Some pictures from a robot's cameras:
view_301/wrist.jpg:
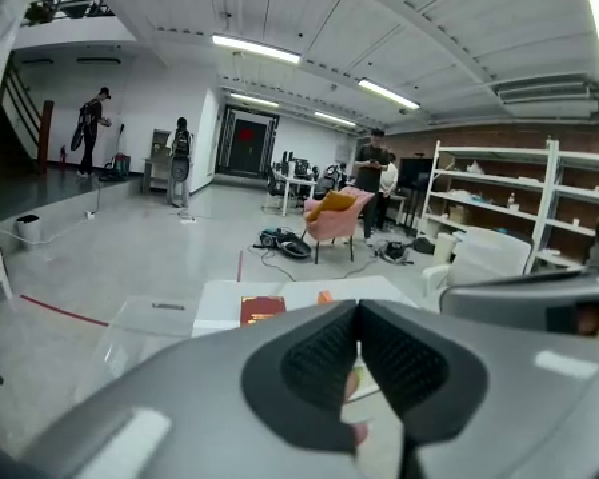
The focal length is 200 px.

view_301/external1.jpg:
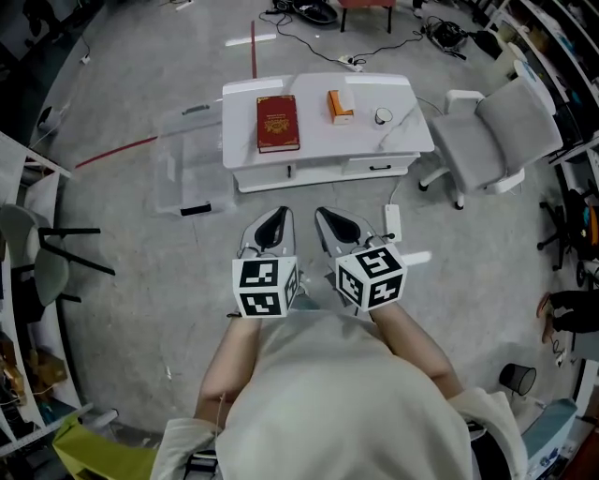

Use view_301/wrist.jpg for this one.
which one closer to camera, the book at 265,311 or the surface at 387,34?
the book at 265,311
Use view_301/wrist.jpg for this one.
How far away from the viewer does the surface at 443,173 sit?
2.74 m
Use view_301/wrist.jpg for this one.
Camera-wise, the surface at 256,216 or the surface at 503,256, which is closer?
the surface at 503,256
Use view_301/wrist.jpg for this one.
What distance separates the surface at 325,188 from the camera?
4.22 m
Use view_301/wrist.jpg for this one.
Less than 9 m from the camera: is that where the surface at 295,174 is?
yep
